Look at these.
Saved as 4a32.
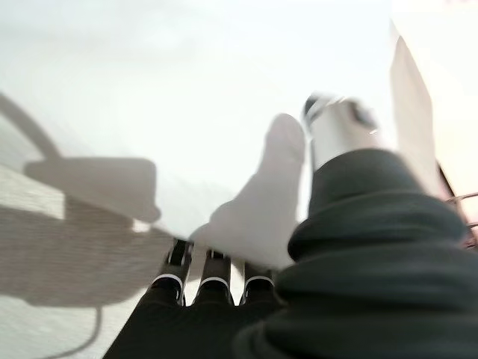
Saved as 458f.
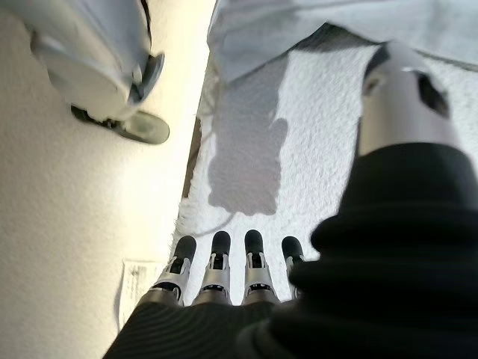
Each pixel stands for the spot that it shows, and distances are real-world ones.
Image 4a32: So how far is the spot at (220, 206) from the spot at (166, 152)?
Roughly 4.5 cm.
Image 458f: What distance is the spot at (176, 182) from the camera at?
Roughly 50.2 cm.
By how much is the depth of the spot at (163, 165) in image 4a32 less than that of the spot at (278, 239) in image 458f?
9.6 cm.
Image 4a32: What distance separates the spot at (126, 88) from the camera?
Roughly 12.6 cm.
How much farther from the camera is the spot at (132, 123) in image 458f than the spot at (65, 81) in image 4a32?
35.8 cm.
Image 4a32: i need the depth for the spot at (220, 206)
Roughly 13.8 cm.
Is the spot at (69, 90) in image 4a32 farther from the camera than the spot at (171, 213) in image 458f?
No.
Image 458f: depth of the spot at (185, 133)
Roughly 49.7 cm.
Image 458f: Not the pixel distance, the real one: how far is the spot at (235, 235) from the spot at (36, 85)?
Roughly 48.9 cm.
